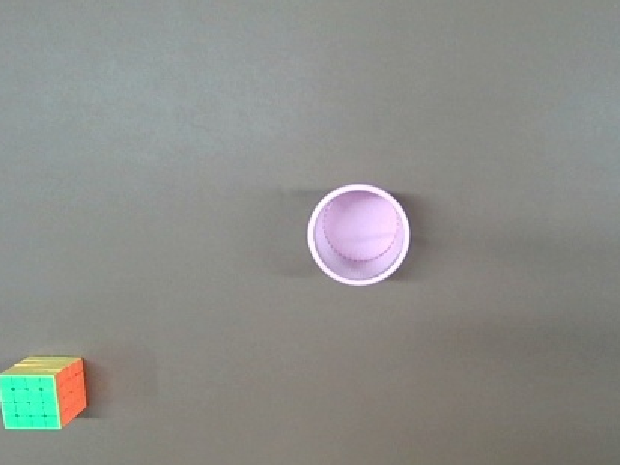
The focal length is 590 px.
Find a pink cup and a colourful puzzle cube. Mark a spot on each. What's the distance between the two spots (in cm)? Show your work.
Pink cup: pixel (357, 224), depth ~ 60.5 cm
Colourful puzzle cube: pixel (42, 390), depth ~ 58.7 cm
Gap across the image ~ 36.1 cm
Depth gap = 60.5 - 58.7 = 1.8 cm
Total distance = sqrt(gap across the image**2 + depth gap**2) = sqrt(36.1**2 + 1.8**2) = 36.1 cm
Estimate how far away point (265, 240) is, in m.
0.614
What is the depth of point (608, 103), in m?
0.584
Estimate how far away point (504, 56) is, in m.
0.574
